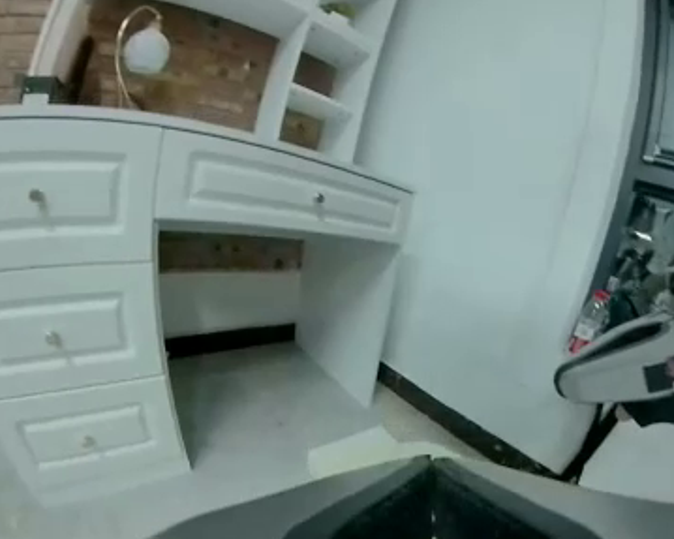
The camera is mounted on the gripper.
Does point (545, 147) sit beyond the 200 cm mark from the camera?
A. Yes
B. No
B
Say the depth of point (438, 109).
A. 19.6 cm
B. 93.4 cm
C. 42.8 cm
B
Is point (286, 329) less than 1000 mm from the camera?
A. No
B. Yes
A
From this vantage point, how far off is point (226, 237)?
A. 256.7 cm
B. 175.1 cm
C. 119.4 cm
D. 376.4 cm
C
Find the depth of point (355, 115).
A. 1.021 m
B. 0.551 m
A
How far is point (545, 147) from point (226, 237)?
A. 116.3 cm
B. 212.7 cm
A
